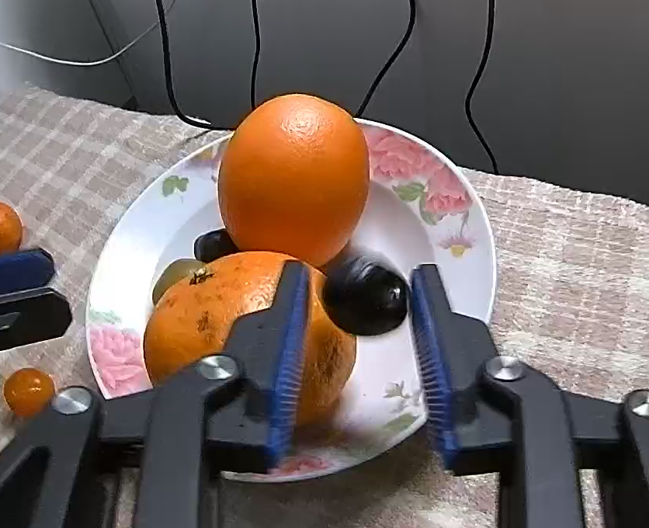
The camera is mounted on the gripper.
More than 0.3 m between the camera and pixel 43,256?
Nope.
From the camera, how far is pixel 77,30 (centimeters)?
49.1 cm.
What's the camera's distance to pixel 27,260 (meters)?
0.181 m.
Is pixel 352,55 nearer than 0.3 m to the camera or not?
Nope.
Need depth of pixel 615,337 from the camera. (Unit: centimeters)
17.2 cm.
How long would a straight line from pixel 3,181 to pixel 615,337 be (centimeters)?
43.3 cm.
